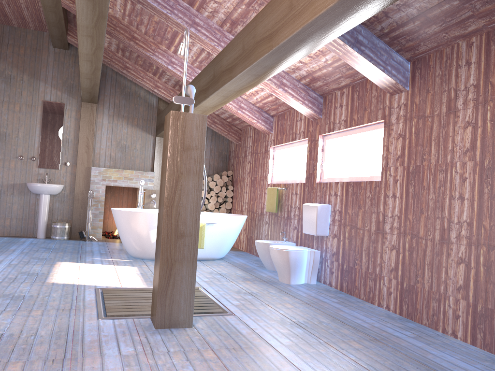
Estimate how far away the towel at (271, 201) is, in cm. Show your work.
Edges: (272, 187), (271, 212)
True span ≈ 36.6 cm
Span in pixels = √((272 - 271)² + (212 - 187)²) = 25 px
Focal length ≈ 430 px
Distance from the camera = focal length · true span / span in pixels = 430 · 36.6 / 25 = 629.5 cm
